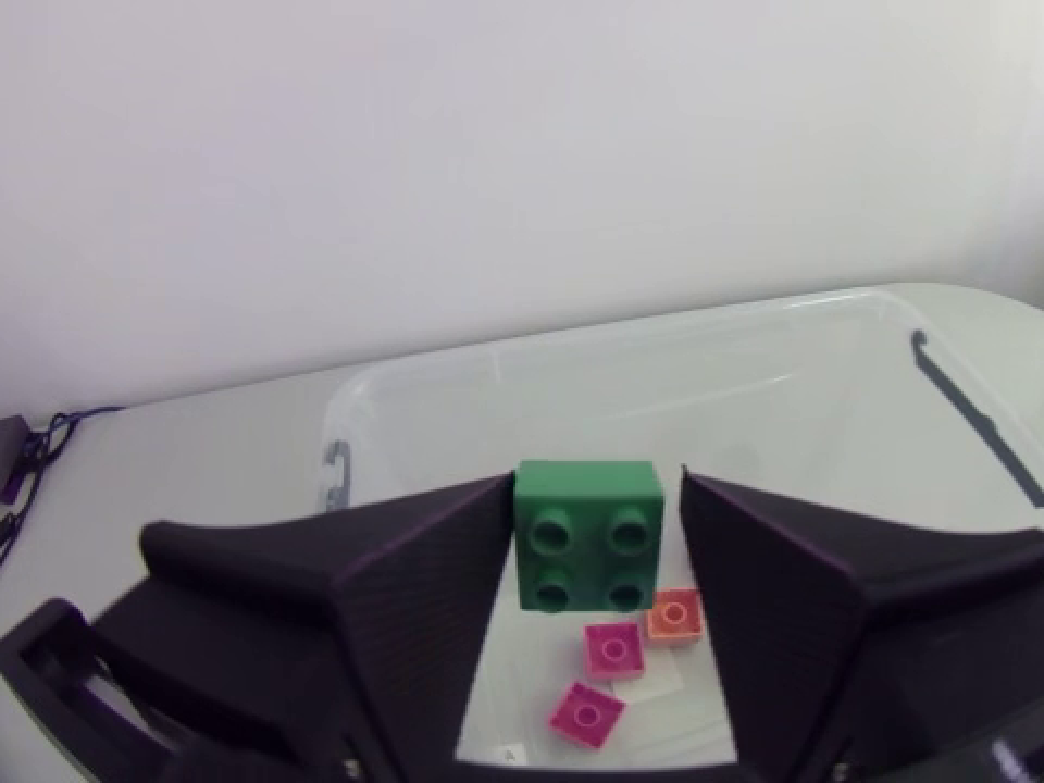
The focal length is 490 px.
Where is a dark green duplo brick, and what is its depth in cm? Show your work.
Location: (586, 501)
Edge pixels: (516, 536), (660, 536)
Span in the image = 660 - 516 = 144 px
True span ≈ 3.0 cm
Depth = focal length * true span / span in the image = 490 * 3.0 / 144 = 10.2 cm
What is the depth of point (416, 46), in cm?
31.2
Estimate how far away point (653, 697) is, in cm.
23.4
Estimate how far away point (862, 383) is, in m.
0.243
